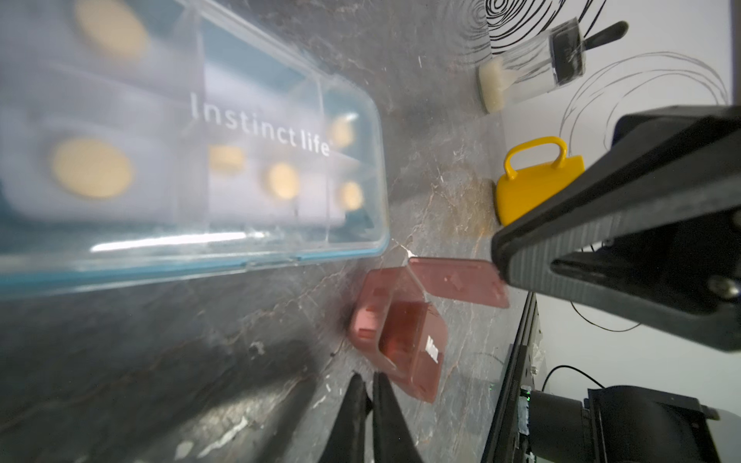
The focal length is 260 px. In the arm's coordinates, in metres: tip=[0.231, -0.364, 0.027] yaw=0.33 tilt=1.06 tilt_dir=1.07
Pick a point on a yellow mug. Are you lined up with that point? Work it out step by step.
Yellow mug: pixel (528, 184)
Going straight down, the gripper lands at: (331, 370)
Offset right in the picture ≈ 0.293 m
Offset up in the picture ≈ 0.145 m
Picture right, in the arm's axes = (cos(yaw), sin(yaw)) = (cos(0.33), sin(0.33)) = (0.946, 0.324)
Picture up, in the arm's axes = (-sin(yaw), cos(yaw)) = (-0.324, 0.946)
Move = offset right × picture right + offset up × picture up = 0.293 × (0.946, 0.324) + 0.145 × (-0.324, 0.946) = (0.230, 0.232) m
Goal = tip + move = (0.231, -0.364) + (0.230, 0.232) = (0.461, -0.132) m
Distance to move = √(0.230² + 0.232²) = 0.327 m
Lined up (within 0.02 m)? 0.327 ≥ 0.02, so no
